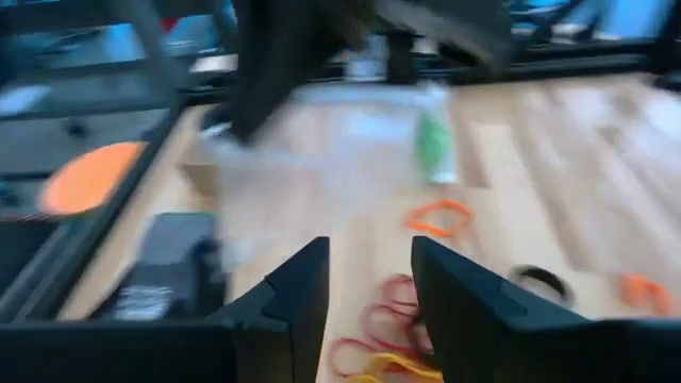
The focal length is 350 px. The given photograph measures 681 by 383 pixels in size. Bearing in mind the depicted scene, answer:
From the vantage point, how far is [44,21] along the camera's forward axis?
1587 mm

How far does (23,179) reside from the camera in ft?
6.160

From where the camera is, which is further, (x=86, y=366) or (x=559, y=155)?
(x=559, y=155)

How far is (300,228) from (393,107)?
9.77 inches

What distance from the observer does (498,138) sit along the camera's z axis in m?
0.444

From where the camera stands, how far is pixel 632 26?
21.08 inches

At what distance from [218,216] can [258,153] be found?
0.089 metres

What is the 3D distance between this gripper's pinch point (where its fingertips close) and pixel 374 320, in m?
0.214

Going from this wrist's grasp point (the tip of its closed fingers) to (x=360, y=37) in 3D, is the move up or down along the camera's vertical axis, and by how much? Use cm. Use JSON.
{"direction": "up", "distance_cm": 8.9}

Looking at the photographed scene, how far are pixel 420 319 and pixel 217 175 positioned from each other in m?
0.277

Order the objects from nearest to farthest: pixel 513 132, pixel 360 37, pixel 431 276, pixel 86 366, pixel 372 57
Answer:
pixel 86 366 → pixel 431 276 → pixel 360 37 → pixel 513 132 → pixel 372 57

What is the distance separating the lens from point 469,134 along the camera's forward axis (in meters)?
0.456

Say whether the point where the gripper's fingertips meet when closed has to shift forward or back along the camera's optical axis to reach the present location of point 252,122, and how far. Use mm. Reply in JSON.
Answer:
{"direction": "forward", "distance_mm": 52}

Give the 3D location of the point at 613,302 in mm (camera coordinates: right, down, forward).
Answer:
(228, 91, 287)

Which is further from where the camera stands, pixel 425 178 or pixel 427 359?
pixel 425 178

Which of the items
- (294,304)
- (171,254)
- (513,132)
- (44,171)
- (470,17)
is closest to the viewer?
(294,304)

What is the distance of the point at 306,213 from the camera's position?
1.301 ft

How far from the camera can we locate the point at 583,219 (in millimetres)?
345

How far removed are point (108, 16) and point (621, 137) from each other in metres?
1.902

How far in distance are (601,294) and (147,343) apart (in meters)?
0.362

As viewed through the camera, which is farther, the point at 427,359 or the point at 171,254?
the point at 171,254

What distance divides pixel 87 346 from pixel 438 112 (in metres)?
0.507

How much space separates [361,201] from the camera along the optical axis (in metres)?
0.399

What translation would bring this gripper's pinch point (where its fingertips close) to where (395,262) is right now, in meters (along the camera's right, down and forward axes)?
(0.041, 0.048, 0.230)

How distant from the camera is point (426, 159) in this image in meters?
0.434

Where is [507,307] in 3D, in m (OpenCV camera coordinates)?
(0.030, 0.021, 0.062)

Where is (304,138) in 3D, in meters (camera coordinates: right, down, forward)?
(-0.054, -0.080, 0.494)
